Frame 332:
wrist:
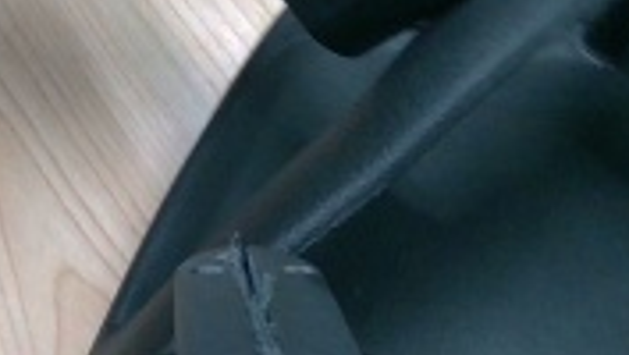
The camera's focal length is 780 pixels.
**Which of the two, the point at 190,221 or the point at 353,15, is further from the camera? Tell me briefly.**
The point at 190,221 is the more distant one.

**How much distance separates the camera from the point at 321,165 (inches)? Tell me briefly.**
4.5 in.

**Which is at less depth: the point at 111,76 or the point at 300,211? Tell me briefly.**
The point at 300,211 is in front.

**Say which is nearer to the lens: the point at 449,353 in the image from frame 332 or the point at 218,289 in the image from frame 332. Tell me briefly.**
The point at 218,289 in the image from frame 332, I think.

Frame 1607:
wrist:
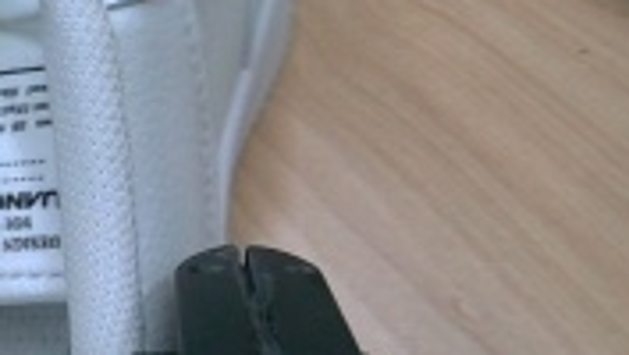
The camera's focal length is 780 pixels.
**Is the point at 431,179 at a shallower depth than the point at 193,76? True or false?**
false

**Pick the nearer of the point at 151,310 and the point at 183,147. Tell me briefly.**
The point at 151,310 is closer.

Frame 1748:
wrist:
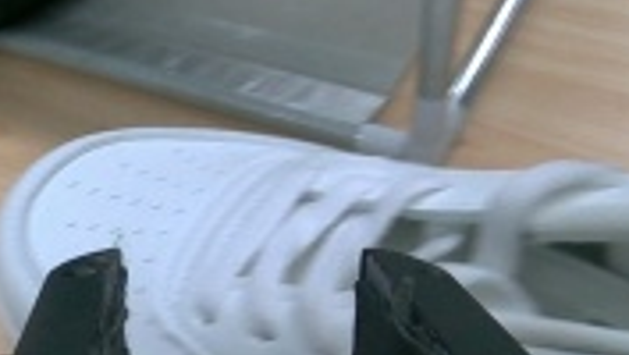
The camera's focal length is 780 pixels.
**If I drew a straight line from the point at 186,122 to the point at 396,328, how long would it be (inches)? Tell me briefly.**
Close to 8.6 in.

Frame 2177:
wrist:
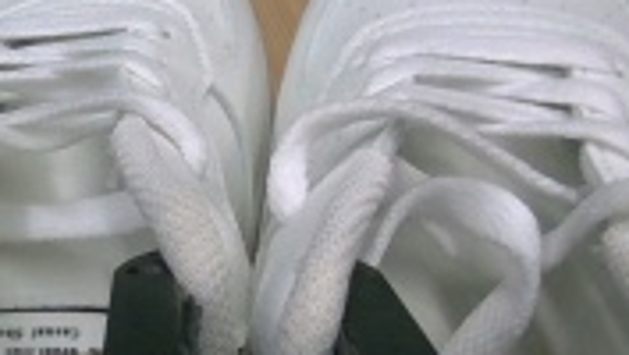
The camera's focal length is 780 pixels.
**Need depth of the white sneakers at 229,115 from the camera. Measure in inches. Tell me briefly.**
About 6.8 in from the camera.

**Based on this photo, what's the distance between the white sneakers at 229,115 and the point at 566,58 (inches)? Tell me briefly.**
Looks like 2.8 in.

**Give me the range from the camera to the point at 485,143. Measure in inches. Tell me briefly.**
Close to 5.8 in.

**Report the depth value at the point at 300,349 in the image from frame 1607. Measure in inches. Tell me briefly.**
About 3.2 in.

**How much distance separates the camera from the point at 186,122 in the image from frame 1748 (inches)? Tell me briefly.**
It's about 11.6 in away.

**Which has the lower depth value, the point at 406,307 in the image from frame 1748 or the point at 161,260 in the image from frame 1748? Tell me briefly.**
The point at 406,307 in the image from frame 1748 is closest.

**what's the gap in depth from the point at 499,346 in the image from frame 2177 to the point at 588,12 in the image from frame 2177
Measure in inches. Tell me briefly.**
2.3 in more distance.

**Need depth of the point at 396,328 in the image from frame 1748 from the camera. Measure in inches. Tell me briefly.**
Somewhere near 3.5 in.

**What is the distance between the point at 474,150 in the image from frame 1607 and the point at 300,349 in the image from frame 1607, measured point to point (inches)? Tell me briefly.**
5.1 in

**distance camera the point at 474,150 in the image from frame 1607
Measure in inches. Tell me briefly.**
It's roughly 8.0 in from the lens.

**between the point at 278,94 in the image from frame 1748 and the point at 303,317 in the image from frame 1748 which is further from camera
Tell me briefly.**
Looks like the point at 278,94 in the image from frame 1748.

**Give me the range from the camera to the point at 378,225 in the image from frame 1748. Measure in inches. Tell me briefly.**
Approximately 6.3 in.

